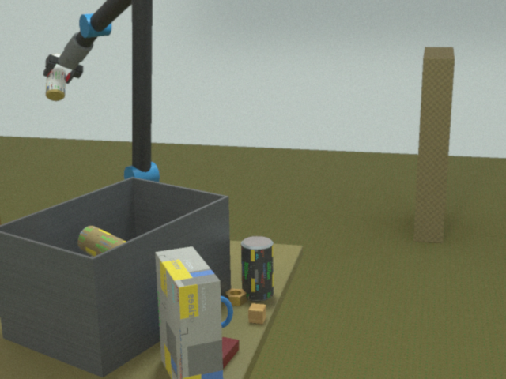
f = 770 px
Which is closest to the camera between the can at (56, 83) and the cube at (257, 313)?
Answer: Looks like the cube.
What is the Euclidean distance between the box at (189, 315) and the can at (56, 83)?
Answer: My estimate is 1.1 m.
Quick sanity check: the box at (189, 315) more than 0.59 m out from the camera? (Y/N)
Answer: Y.
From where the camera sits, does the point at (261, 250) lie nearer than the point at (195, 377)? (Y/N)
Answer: N.
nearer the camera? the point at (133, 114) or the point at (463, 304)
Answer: Should be the point at (133, 114).
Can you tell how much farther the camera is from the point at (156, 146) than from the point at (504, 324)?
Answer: About 3.0 m further away.
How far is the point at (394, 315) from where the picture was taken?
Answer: It's about 3.3 m away.
